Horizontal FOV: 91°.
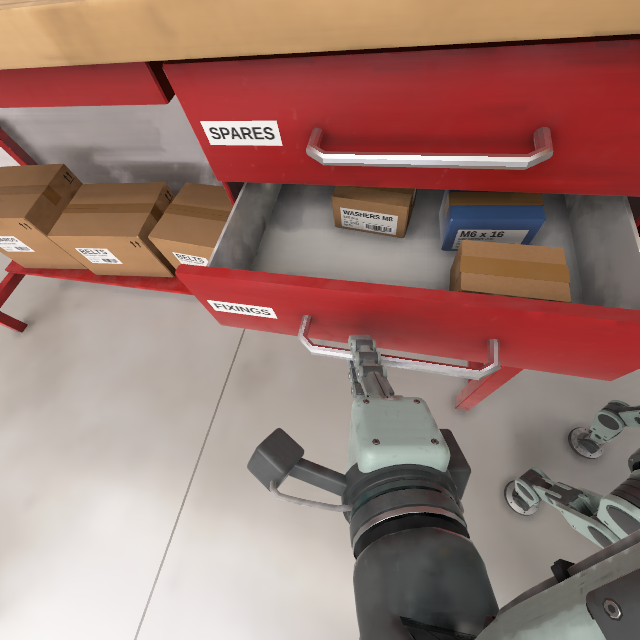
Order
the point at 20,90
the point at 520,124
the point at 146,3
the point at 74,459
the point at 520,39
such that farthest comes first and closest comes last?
the point at 74,459 → the point at 20,90 → the point at 520,124 → the point at 146,3 → the point at 520,39

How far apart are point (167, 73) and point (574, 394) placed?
1.369 meters

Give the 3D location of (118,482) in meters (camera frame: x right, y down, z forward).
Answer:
(-0.729, 0.588, 1.135)

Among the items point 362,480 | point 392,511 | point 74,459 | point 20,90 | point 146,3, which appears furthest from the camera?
point 74,459

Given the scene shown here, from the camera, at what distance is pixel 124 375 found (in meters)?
1.337

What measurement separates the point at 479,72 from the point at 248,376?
1175mm

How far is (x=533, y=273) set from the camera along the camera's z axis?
345mm

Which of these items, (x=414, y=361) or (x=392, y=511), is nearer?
(x=392, y=511)

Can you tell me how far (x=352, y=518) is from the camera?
0.173 m

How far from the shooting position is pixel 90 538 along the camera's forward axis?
1.062 m

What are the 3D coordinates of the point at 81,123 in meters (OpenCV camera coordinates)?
(-0.966, -0.796, 1.271)

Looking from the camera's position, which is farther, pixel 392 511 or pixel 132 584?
pixel 132 584

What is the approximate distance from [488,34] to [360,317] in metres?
0.237

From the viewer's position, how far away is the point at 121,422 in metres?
1.241

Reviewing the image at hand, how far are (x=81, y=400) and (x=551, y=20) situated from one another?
5.499 ft

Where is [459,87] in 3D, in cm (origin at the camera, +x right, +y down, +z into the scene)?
(11.3, -18.9, 25.4)

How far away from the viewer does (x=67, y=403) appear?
131.1cm

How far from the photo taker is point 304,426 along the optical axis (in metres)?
1.142

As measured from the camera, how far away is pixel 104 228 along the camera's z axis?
1126mm

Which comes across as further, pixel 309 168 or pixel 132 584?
pixel 132 584

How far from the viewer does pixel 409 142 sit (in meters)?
0.302

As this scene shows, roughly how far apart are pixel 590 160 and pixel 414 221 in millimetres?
222

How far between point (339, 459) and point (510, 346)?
884 millimetres
